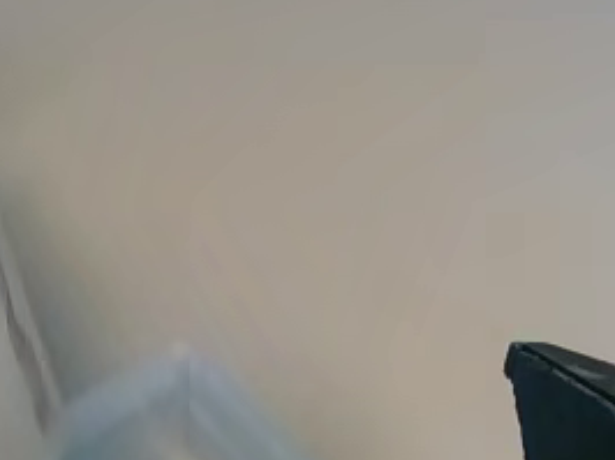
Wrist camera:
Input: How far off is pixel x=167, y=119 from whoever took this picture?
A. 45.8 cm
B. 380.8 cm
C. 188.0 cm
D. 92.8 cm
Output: A
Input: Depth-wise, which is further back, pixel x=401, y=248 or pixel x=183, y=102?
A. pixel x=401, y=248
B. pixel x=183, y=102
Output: B
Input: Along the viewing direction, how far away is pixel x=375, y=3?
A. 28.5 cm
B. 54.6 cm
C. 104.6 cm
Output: B
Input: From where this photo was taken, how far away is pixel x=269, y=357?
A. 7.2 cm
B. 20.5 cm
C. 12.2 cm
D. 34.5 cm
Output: D
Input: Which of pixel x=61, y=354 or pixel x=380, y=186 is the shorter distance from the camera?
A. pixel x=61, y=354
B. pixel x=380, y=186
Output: A
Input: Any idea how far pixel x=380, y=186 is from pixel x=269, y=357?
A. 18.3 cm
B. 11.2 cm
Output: B
